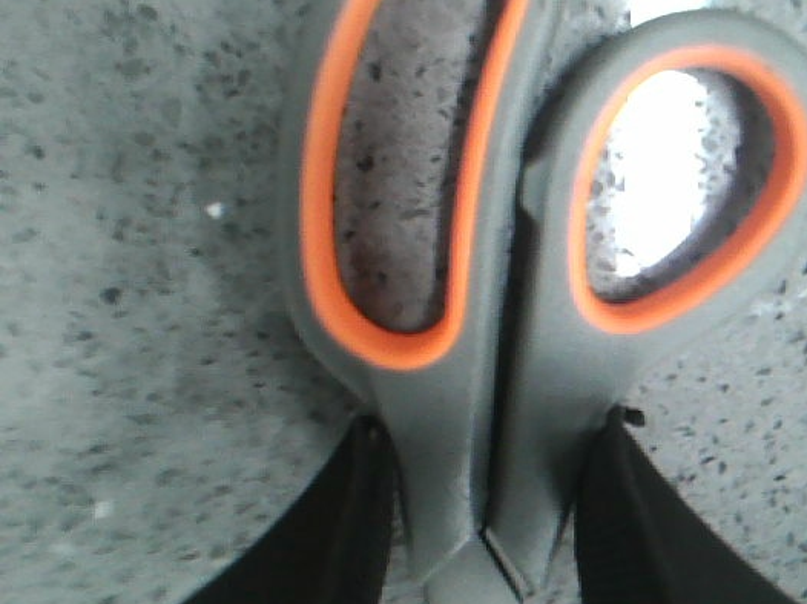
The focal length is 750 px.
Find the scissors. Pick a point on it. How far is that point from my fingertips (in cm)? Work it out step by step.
Where the fingertips would meet: at (489, 477), depth ≈ 11.6 cm
Scissors: at (485, 515), depth ≈ 11.8 cm
Ahead = object depth - fingertip depth = 11.8 - 11.6 = 0.2 cm
Right of the fingertips ≈ -0.1 cm
Down from the fingertips ≈ 0.7 cm
Straight-line distance = √(ahead² + right² + down²) = √(0.2² + (-0.1)² + 0.7²) = 0.7 cm
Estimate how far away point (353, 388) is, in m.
0.112
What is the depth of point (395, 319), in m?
0.124
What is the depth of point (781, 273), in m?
0.123
